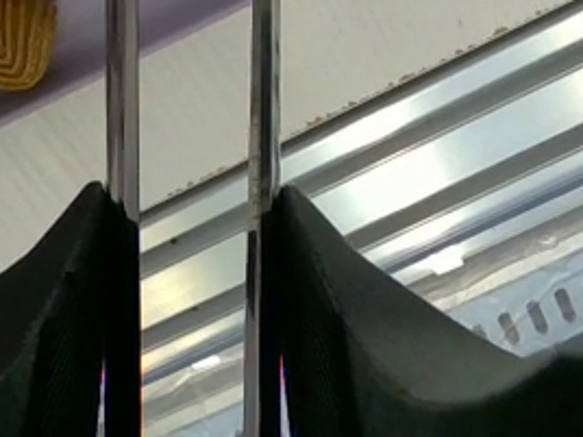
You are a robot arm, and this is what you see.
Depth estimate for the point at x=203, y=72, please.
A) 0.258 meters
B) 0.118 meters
A)
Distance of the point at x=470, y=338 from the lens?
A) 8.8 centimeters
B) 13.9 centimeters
A)
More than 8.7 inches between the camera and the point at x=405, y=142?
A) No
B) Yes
B)
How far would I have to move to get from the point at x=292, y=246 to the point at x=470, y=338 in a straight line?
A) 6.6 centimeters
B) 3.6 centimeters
B)
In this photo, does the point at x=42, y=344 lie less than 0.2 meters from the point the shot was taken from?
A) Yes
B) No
A)
